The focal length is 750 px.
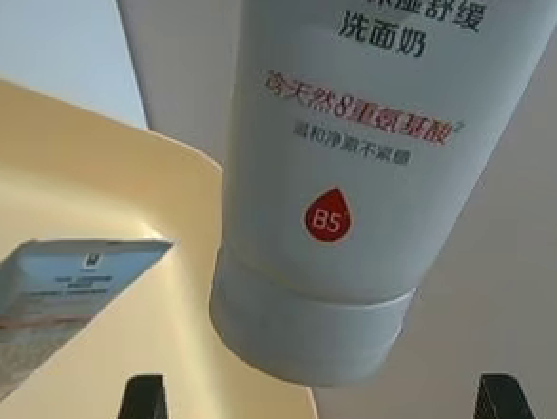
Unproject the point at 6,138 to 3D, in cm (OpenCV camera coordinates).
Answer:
(-17.2, -4.5, 47.5)

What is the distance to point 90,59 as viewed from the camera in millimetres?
651

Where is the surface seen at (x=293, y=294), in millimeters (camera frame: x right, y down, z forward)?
(3, 19, 168)

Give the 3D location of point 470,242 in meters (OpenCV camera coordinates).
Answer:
(0.114, 0.020, 0.445)

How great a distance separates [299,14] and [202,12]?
537mm

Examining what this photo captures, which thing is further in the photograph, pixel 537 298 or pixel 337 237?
pixel 537 298

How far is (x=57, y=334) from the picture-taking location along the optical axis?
31.9 cm

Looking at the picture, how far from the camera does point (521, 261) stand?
0.421 meters

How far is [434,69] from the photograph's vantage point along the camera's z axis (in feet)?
0.443

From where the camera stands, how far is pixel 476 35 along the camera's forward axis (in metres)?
0.131

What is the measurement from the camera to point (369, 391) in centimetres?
46.6

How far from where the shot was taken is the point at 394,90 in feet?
0.451

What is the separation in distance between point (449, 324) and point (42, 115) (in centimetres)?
28.1

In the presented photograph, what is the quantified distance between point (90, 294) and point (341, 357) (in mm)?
159

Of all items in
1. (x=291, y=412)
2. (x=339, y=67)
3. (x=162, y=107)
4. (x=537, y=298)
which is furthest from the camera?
(x=162, y=107)

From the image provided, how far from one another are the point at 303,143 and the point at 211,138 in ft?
1.541

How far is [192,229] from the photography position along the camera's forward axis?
0.575 metres

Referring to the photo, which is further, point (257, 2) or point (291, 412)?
point (291, 412)

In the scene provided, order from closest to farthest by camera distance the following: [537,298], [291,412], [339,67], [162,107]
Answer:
[339,67] → [537,298] → [291,412] → [162,107]

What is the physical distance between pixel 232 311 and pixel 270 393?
0.340m

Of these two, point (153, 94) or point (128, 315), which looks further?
point (153, 94)

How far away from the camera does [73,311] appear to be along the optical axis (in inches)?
12.17
